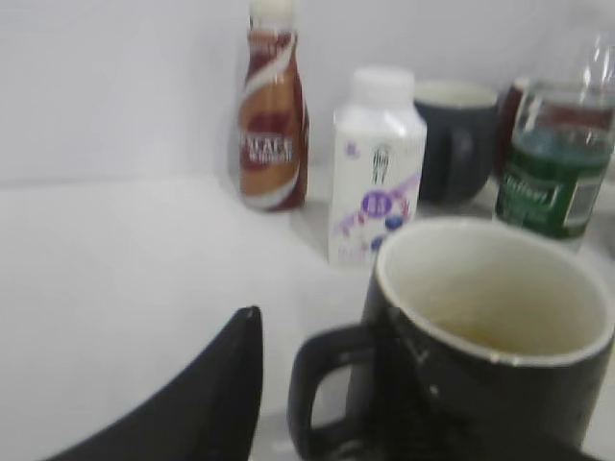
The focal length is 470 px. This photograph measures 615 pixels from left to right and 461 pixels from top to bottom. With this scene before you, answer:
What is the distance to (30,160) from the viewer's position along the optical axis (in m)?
0.396

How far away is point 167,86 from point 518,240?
0.310 metres

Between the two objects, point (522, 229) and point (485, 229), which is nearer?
point (485, 229)

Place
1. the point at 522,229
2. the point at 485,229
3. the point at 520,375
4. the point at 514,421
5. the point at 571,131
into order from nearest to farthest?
the point at 514,421
the point at 520,375
the point at 485,229
the point at 571,131
the point at 522,229

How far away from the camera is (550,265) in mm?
185

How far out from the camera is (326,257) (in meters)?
0.323

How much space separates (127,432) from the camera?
0.067 meters

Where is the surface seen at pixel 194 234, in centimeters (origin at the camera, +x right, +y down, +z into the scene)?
(-8.2, 1.5, 34.3)

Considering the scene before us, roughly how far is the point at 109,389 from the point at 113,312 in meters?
0.056

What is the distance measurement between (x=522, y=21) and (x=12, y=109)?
0.455 m

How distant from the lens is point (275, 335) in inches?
10.06

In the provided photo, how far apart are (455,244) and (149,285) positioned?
0.185 m

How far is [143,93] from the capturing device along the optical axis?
394mm

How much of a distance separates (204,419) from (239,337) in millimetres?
28

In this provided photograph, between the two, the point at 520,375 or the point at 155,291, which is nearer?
the point at 520,375

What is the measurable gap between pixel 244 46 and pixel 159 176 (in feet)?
0.452

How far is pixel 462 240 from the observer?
0.201 meters

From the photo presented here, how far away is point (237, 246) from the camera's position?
33.3 cm

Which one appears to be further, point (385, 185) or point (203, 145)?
point (203, 145)

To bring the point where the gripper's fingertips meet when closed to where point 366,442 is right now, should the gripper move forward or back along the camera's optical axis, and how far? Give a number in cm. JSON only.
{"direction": "forward", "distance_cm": 5.3}

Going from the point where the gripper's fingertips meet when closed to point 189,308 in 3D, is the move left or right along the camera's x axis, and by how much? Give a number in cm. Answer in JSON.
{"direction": "left", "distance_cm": 7.0}

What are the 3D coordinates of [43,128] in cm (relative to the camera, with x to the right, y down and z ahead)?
(-21.4, -7.0, 38.7)

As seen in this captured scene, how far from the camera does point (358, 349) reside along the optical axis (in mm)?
152

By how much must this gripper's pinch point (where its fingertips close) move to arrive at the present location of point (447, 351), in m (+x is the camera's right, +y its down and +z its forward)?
(0.037, 0.004, 0.017)

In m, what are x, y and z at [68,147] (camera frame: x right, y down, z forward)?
(-0.200, -0.056, 0.399)

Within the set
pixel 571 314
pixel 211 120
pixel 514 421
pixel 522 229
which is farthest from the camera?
pixel 211 120

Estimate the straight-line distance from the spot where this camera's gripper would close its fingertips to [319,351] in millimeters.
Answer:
35
